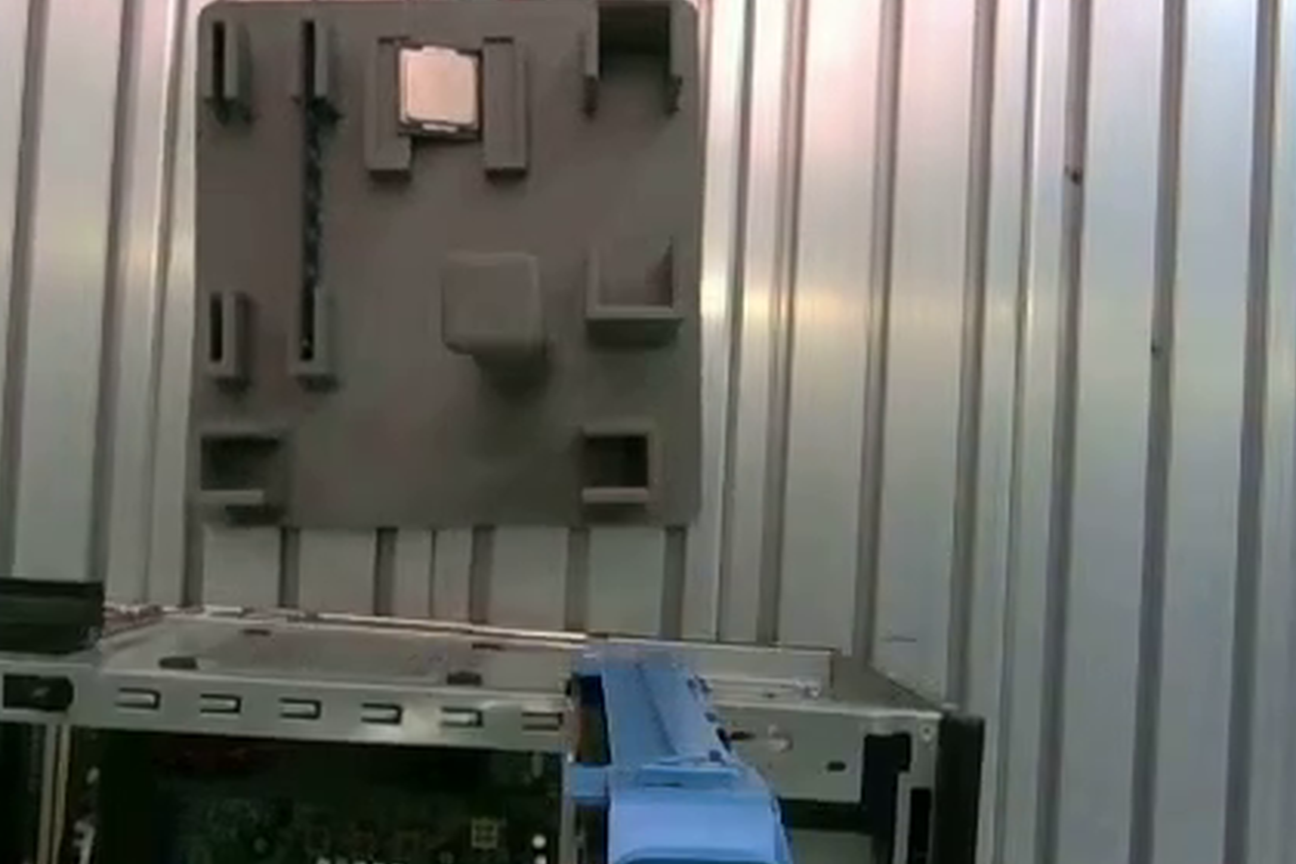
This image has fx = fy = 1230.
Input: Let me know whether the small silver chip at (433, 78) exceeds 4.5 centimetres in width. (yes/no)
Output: no
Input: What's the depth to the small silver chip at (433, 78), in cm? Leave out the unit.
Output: 49.5
